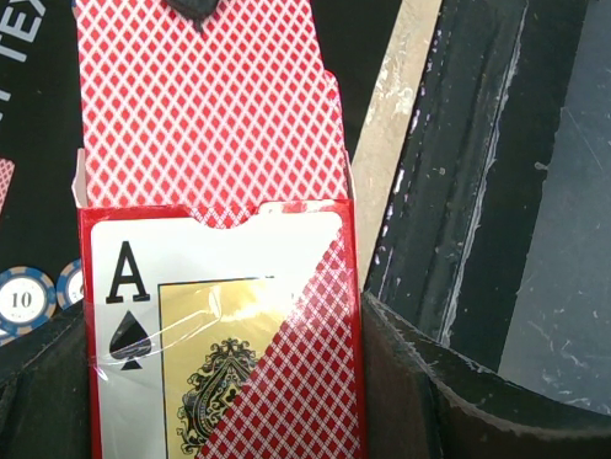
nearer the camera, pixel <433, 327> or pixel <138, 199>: pixel <138, 199>
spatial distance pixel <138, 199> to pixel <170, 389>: 42 mm
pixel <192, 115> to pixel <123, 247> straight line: 35 mm
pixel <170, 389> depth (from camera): 114 mm
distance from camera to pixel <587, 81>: 422 mm
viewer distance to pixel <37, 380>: 79 mm
